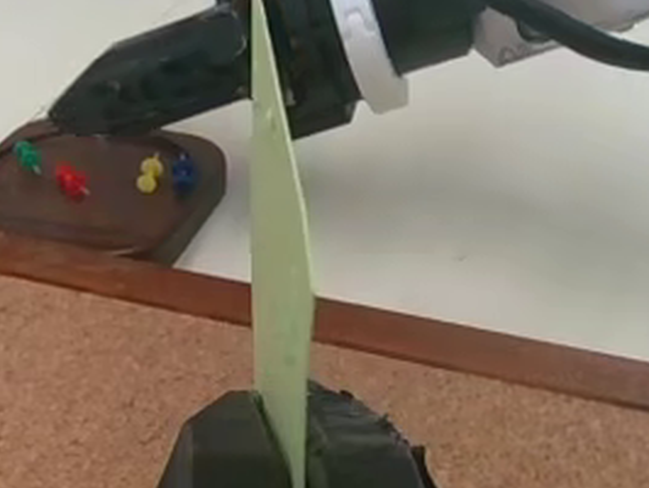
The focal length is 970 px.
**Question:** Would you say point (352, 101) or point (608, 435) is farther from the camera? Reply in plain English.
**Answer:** Of point (352, 101) and point (608, 435), the one sitting further away is point (352, 101).

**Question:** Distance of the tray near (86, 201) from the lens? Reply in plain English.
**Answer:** The z-distance from the camera to the tray near (86, 201) is 331 mm.

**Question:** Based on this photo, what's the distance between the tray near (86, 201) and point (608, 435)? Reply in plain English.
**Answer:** Measured point to point, the tray near (86, 201) and point (608, 435) are 185 mm apart.

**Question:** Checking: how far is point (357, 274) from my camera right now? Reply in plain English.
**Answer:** The camera sees point (357, 274) at a depth of 309 mm.

